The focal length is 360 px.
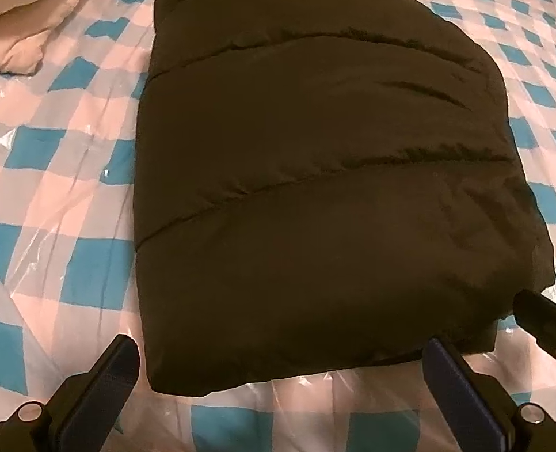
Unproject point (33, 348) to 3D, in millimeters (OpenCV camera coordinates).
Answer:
(-186, 91, 211)

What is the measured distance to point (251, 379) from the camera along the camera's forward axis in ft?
0.474

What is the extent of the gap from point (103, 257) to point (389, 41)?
0.835 feet

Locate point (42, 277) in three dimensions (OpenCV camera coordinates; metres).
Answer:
(-0.186, 0.039, 0.235)

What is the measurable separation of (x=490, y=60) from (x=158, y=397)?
1.233 ft

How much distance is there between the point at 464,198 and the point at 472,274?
1.33 inches

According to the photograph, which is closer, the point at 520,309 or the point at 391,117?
the point at 520,309

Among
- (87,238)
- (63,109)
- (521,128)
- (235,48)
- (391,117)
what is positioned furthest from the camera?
(521,128)

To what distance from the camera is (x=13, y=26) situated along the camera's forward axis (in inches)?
10.81

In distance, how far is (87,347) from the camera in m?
0.218

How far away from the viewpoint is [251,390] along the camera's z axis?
221mm

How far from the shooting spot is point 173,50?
21.9 centimetres

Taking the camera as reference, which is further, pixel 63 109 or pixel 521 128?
pixel 521 128

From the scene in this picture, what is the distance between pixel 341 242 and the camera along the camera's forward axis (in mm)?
137

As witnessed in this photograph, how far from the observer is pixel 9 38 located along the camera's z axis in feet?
0.909

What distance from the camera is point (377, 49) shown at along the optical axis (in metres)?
0.189

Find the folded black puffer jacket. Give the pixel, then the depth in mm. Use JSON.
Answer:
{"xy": [316, 186], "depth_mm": 146}

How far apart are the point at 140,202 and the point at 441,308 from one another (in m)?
0.153
